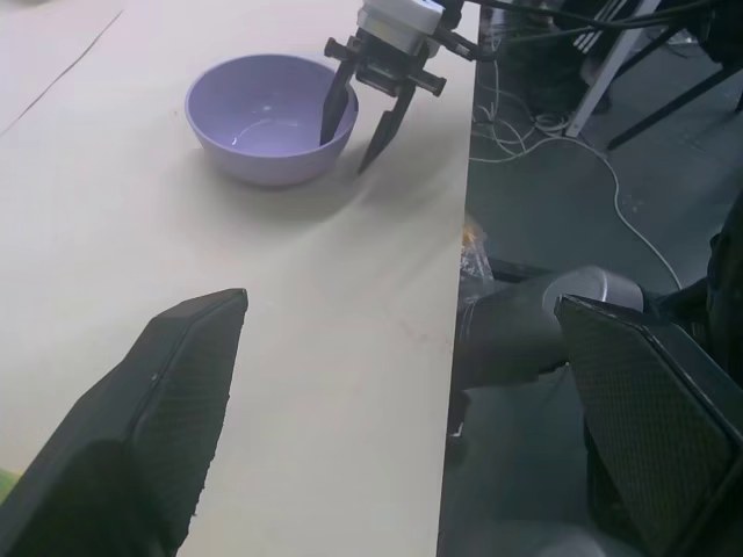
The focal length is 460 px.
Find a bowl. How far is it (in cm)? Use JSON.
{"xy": [253, 109], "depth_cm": 38.0}
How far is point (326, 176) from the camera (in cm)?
36.3
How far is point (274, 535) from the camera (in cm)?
22.5
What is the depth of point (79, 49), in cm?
42.7
